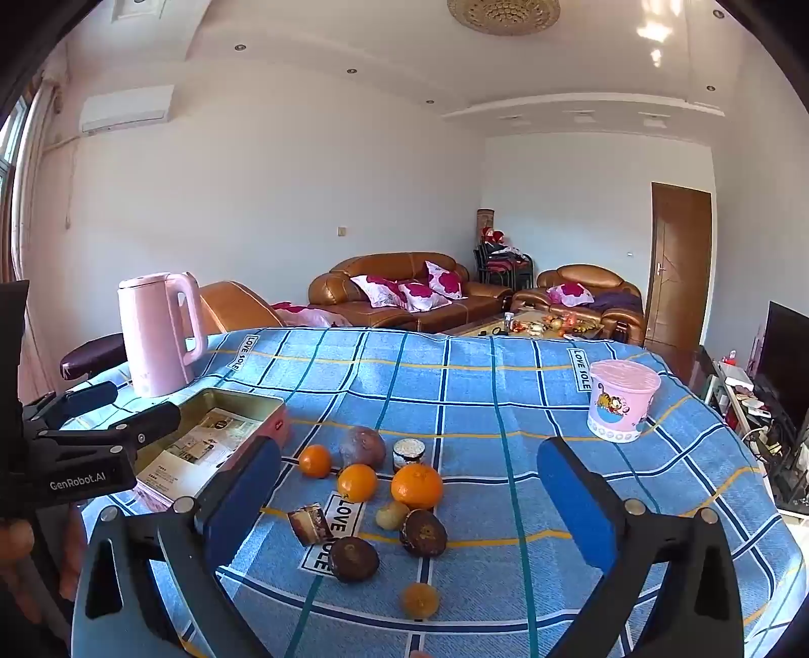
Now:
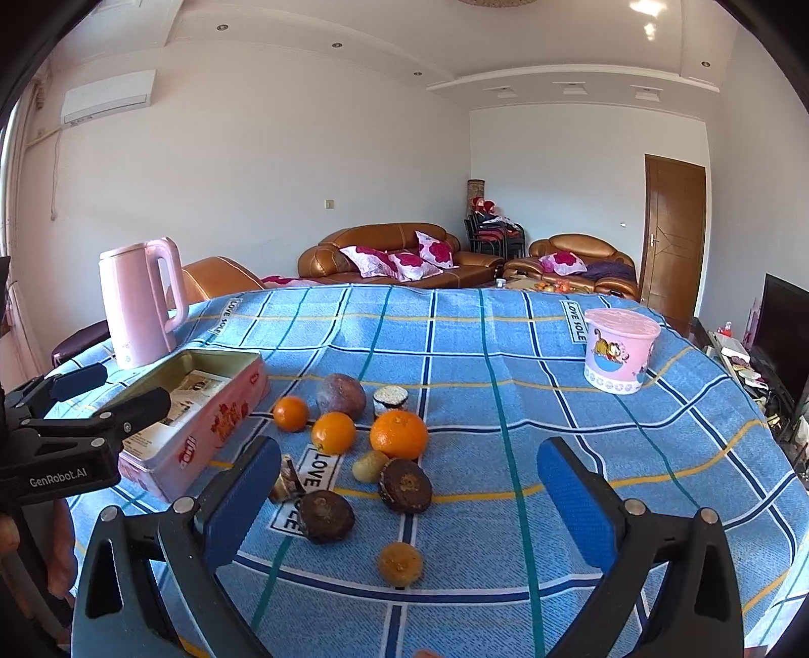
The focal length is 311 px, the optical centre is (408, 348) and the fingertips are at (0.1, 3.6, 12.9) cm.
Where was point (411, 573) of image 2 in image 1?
[428, 608]
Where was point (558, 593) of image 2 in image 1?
[552, 625]
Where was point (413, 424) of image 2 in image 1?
[431, 477]
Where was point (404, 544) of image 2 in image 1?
[422, 584]
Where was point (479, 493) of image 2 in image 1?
[488, 539]
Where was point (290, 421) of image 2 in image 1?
[316, 469]
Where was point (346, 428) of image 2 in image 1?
[369, 479]
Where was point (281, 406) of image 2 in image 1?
[307, 454]
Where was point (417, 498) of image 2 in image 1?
[435, 545]
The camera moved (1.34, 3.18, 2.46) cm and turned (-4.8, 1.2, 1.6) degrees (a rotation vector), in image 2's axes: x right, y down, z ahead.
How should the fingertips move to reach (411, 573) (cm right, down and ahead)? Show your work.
Same point in image 1: (428, 608)
Lens distortion: too large to triangulate
Estimated depth ≈ 13.8 cm
Right of the camera ≈ 0.2 cm
Down from the camera ≈ 12.3 cm
From the fingertips = (right, down, depth) - fingertips = (0.2, 12.3, 13.8) - (0.1, 3.6, 12.9) = (0.1, 8.7, 0.9) cm
Would the fingertips close on that exact spot? no
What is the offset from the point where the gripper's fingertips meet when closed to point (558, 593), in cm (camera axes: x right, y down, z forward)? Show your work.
Same point in image 1: (552, 625)
Lens distortion: too large to triangulate
Estimated depth ≈ 12.2 cm
Right of the camera ≈ 8.7 cm
Down from the camera ≈ 14.2 cm
From the fingertips = (right, down, depth) - fingertips = (8.7, 14.2, 12.2) - (0.1, 3.6, 12.9) = (8.6, 10.6, -0.7) cm
Would the fingertips close on that exact spot? no
